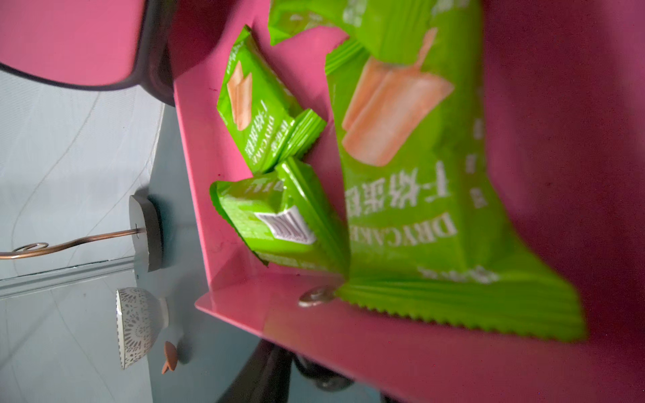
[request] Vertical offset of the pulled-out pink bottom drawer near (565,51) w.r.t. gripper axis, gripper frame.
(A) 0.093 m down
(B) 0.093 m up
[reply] (B) 0.093 m up
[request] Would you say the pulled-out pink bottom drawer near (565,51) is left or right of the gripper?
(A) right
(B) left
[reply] (A) right
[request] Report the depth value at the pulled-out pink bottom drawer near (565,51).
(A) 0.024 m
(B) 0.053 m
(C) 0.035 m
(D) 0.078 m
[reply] (B) 0.053 m
